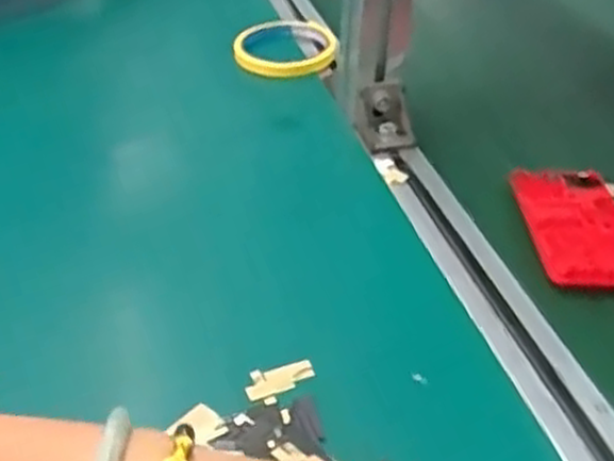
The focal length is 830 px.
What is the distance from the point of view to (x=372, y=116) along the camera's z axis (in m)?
0.646

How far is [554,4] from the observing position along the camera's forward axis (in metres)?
1.527

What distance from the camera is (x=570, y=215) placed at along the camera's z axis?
0.576 metres

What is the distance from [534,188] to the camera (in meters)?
0.593

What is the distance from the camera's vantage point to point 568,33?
5.039ft

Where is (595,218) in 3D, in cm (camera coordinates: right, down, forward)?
(18.2, -0.9, 57.6)

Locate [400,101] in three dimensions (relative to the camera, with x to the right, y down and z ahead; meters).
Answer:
(0.069, -0.098, 0.643)

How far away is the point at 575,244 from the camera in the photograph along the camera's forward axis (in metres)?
0.554

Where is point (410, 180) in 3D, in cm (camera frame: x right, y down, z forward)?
(7.1, -3.6, 61.2)

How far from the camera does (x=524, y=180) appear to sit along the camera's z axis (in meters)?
0.602

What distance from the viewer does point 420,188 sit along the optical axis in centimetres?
60.4

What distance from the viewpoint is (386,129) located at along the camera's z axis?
644 mm
